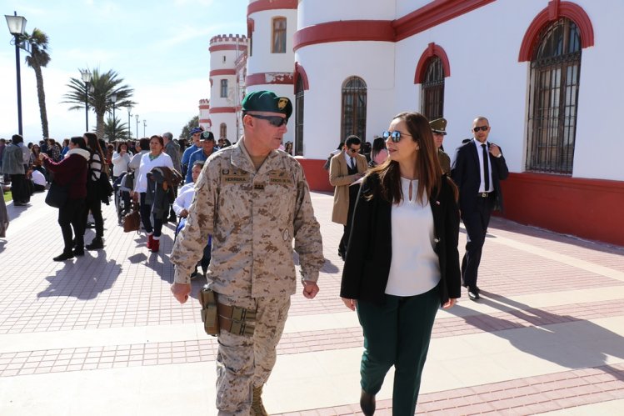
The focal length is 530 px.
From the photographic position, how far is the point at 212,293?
2752mm

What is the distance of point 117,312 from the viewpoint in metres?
5.31

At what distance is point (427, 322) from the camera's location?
9.26 feet

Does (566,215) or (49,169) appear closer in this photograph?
(49,169)

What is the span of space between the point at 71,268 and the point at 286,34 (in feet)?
66.6

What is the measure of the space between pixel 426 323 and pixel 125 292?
13.9 ft

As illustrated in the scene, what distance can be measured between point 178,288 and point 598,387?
2998 millimetres

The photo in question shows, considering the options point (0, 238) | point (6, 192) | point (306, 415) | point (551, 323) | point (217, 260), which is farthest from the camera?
point (6, 192)

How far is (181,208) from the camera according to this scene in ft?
20.6

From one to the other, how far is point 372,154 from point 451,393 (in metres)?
3.32

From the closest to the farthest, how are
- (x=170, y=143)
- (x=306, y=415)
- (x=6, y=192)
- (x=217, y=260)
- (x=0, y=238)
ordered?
1. (x=217, y=260)
2. (x=306, y=415)
3. (x=0, y=238)
4. (x=170, y=143)
5. (x=6, y=192)

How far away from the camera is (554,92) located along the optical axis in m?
10.3

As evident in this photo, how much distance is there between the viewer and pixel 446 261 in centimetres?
288

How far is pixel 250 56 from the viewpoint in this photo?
85.2 ft

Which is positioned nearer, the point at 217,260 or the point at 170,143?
the point at 217,260

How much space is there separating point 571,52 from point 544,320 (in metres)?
6.61

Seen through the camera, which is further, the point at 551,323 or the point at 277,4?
the point at 277,4

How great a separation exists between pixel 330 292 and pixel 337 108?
11267 mm

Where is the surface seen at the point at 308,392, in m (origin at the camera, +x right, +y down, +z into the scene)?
(-0.02, 1.25, 3.61)

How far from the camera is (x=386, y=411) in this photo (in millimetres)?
3373

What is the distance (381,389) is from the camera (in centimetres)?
369

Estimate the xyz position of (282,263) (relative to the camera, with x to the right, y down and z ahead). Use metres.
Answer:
(-0.16, 0.30, 2.82)

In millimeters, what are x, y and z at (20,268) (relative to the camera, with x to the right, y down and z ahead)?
(-3908, 804, 7105)
